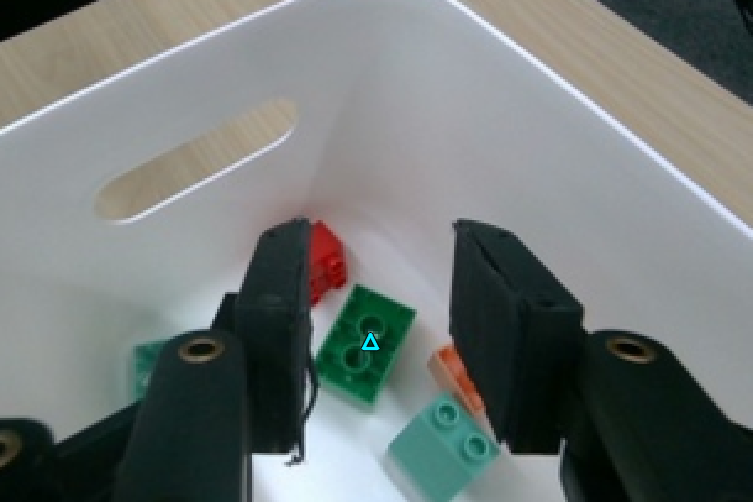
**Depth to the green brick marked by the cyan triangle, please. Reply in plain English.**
Looks like 0.236 metres.

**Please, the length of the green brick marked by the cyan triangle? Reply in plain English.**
It measures roughly 0.046 metres.

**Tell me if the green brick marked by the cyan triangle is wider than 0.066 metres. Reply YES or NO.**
NO

